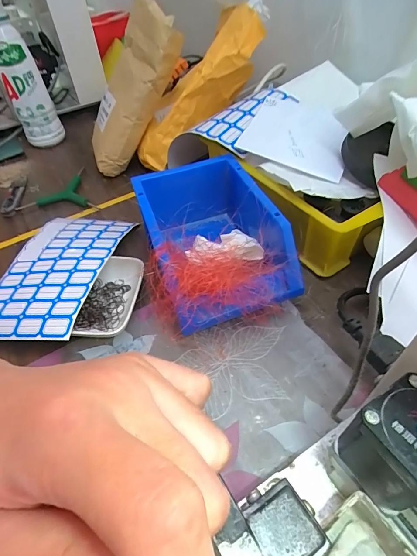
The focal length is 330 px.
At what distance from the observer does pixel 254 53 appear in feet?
1.405

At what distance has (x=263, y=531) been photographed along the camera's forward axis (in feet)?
0.365

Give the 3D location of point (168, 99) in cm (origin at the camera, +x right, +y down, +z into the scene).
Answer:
(-7.3, -32.6, 59.3)

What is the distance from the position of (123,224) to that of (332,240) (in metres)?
0.253

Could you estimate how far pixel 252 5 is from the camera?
40.5 cm

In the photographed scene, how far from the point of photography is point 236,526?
0.109m

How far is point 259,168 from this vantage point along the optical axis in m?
0.364

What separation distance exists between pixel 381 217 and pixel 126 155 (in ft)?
1.216

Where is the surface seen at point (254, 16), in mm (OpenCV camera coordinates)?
(58, -325, 404)

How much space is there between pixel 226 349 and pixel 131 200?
281 mm

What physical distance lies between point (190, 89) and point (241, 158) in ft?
0.473

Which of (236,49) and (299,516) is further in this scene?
(236,49)

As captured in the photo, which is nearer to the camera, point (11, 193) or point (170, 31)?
point (170, 31)

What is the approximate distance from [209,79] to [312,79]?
0.439 feet

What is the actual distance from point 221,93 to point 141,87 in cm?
11.6

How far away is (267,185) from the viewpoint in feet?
1.145

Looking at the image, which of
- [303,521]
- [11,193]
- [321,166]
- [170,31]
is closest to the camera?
[303,521]

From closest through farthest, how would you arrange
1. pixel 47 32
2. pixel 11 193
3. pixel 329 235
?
pixel 329 235 < pixel 11 193 < pixel 47 32

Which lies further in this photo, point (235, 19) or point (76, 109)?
point (76, 109)

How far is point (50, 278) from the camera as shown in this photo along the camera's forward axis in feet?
1.119

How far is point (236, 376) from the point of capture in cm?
28.5

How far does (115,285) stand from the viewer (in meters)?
0.358

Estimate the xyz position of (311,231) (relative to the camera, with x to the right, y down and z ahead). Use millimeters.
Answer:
(103, -47, 326)
